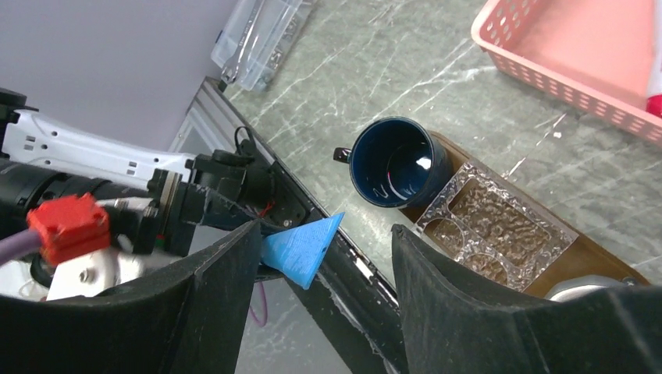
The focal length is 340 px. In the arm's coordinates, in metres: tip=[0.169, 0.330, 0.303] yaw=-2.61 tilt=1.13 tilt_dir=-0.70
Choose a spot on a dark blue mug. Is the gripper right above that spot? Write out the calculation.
Dark blue mug: pixel (400, 165)
Going straight down, the gripper lands at: (451, 232)
Error right in the image ≈ -0.077 m
Error up in the image ≈ 0.081 m
Image right, in the arm's axes = (cos(yaw), sin(yaw)) = (cos(-2.61), sin(-2.61)) = (-0.862, -0.507)
Image up, in the arm's axes = (-sin(yaw), cos(yaw)) = (0.507, -0.862)
Move = error right × image right + error up × image up = -0.077 × (-0.862, -0.507) + 0.081 × (0.507, -0.862) = (0.107, -0.031) m
Target = tip + move = (0.169, 0.330) + (0.107, -0.031) = (0.276, 0.299) m
Distance to move = √(0.107² + (-0.031)²) = 0.111 m
Lined up (within 0.02 m)? 0.111 ≥ 0.02, so no
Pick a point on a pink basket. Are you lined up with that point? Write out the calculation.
Pink basket: pixel (571, 46)
Going straight down, the gripper lands at: (451, 232)
Error right in the image ≈ 0.103 m
Error up in the image ≈ 0.193 m
Image right, in the arm's axes = (cos(yaw), sin(yaw)) = (cos(-2.61), sin(-2.61)) = (-0.862, -0.507)
Image up, in the arm's axes = (-sin(yaw), cos(yaw)) = (0.507, -0.862)
Move = error right × image right + error up × image up = 0.103 × (-0.862, -0.507) + 0.193 × (0.507, -0.862) = (0.009, -0.219) m
Target = tip + move = (0.169, 0.330) + (0.009, -0.219) = (0.178, 0.111) m
Distance to move = √(0.009² + (-0.219)²) = 0.219 m
Lined up (within 0.02 m)? 0.219 ≥ 0.02, so no
